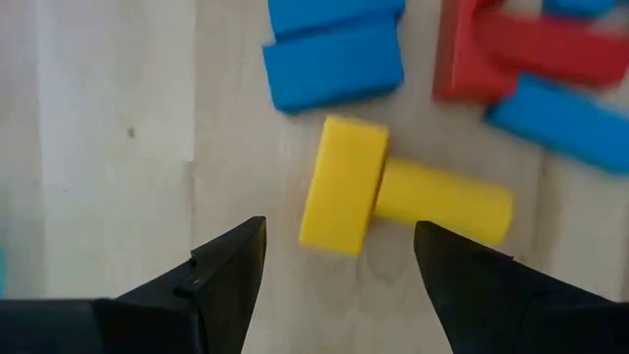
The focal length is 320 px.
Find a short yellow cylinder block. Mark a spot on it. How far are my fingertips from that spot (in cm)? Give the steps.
Where the fingertips would meet: at (346, 236), depth ≈ 11.0 cm
Short yellow cylinder block: at (444, 202), depth ≈ 14.5 cm
Ahead = object depth − fingertip depth = 14.5 − 11.0 = 3.5 cm
Right of the fingertips ≈ 4.8 cm
Down from the fingertips ≈ -0.9 cm
Straight-line distance = √(ahead² + right² + down²) = √(3.5² + 4.8² + (-0.9)²) = 6.0 cm
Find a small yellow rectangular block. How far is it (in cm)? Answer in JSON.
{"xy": [342, 184], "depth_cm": 14.4}
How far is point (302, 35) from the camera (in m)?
0.144
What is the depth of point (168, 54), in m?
0.173
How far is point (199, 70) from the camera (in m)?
0.172
